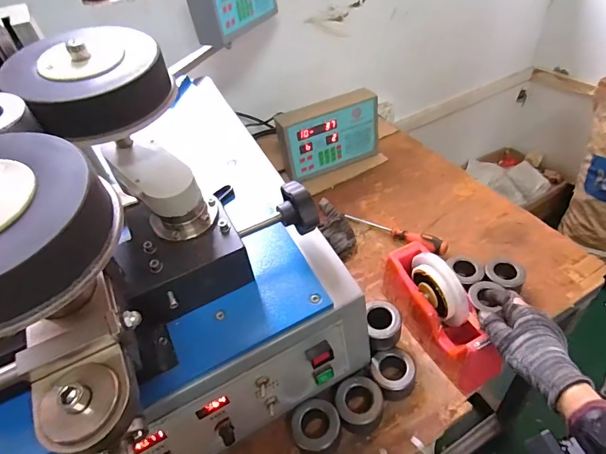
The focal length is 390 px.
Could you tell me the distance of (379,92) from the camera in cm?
117.2

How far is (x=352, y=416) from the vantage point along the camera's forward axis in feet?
1.64

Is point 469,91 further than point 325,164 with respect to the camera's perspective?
Yes

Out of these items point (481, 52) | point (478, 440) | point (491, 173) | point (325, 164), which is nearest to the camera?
point (325, 164)

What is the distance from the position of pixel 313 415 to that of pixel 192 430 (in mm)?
161

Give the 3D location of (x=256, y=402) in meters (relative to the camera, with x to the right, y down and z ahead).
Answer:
(-0.053, 0.205, 0.468)

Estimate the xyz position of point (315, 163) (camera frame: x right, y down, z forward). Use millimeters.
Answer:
(29, -144, 880)

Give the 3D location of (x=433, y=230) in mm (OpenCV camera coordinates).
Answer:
(253, 7, 745)

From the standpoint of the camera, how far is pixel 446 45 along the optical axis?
1.23m

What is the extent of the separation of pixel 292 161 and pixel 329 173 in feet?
0.32

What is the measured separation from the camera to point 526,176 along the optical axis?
4.698 ft

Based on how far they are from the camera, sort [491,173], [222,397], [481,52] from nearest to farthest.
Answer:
[222,397], [481,52], [491,173]

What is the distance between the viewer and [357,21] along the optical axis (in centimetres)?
100.8

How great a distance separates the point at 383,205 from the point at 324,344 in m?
0.42

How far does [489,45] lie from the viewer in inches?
51.47

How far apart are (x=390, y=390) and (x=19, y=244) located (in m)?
0.45

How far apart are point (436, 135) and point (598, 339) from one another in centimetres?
88.5

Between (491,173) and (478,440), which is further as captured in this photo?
(491,173)

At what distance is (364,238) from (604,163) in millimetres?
925

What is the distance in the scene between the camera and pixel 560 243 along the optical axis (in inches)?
26.53

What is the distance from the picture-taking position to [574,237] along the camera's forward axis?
4.223 ft

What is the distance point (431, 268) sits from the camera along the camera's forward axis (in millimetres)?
550

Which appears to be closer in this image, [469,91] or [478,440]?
[478,440]
